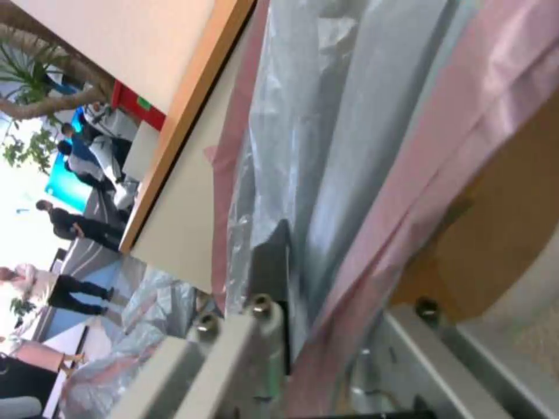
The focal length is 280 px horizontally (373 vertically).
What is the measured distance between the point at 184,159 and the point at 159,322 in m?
0.514

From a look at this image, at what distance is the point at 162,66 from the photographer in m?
0.558

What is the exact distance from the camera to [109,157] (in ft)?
4.855

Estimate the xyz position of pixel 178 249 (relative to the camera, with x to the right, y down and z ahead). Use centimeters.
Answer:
(-14.1, 4.1, 39.4)

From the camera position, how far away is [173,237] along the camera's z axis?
14.96 inches

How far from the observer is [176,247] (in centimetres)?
39.2

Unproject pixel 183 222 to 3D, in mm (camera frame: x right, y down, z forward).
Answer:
(-124, 12, 365)

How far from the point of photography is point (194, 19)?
51.1 centimetres

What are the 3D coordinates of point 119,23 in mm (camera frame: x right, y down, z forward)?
(-294, -258, 514)

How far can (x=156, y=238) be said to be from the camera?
1.256 feet

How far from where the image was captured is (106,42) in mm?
531

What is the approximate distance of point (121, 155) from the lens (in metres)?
1.538

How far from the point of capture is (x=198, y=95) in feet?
0.866
